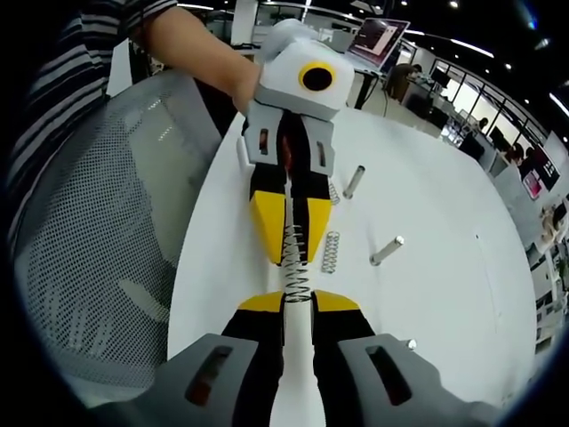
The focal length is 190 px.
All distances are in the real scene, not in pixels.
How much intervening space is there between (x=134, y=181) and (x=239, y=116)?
30.0 centimetres

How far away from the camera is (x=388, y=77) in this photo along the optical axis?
3.496 metres

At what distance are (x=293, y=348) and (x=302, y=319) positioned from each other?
0.033m

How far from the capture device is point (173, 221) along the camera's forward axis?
230 millimetres

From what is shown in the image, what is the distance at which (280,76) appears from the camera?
0.346 ft

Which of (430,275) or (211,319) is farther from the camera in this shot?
(430,275)

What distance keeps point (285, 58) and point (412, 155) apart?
48.6 cm

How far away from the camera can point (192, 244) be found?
0.201 meters

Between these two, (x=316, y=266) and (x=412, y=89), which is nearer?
(x=316, y=266)

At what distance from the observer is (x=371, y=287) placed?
0.200 meters

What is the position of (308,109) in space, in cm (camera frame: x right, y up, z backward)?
(1.3, 8.2, -13.9)

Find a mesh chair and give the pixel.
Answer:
(106, 223)

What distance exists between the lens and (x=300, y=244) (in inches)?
5.31

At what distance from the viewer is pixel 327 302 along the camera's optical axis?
0.089 meters

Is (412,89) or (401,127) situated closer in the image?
(401,127)

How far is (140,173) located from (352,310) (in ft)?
0.879

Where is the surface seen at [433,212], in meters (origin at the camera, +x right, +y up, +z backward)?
(0.289, -0.004, -0.306)

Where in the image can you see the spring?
(292,263)

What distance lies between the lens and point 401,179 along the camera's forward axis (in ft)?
1.145
